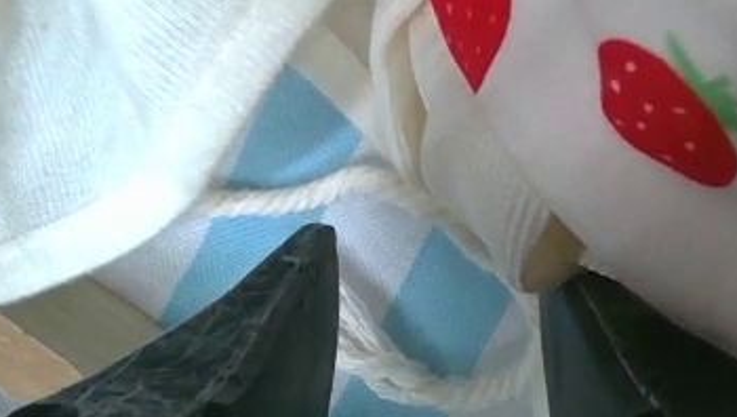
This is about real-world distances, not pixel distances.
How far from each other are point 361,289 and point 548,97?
0.087m

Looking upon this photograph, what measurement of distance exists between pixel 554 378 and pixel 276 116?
3.11 inches

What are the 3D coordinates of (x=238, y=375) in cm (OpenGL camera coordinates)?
(-1.2, -1.6, -8.9)

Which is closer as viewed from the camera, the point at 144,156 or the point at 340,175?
the point at 144,156

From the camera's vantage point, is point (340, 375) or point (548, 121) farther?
point (340, 375)

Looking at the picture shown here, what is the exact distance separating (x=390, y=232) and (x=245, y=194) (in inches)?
1.16

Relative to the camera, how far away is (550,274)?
11.9 cm

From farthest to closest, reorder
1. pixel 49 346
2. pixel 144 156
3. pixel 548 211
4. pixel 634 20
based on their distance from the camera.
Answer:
1. pixel 49 346
2. pixel 144 156
3. pixel 548 211
4. pixel 634 20

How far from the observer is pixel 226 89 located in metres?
0.128

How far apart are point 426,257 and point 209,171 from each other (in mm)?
49

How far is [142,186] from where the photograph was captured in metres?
0.148

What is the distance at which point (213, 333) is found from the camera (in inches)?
4.00

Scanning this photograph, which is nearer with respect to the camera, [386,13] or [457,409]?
[386,13]

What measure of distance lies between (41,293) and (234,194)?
0.040 m

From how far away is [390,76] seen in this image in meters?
0.129

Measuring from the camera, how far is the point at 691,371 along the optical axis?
0.283ft

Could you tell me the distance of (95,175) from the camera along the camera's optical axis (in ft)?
0.507

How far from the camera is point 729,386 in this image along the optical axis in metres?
0.081

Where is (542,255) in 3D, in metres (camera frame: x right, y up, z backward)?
(0.022, -0.006, -0.116)

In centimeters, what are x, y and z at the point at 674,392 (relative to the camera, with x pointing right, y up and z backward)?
(2.7, -1.6, -8.0)

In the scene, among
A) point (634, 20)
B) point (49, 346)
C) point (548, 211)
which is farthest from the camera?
point (49, 346)

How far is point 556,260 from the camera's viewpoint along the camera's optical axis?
0.117 metres
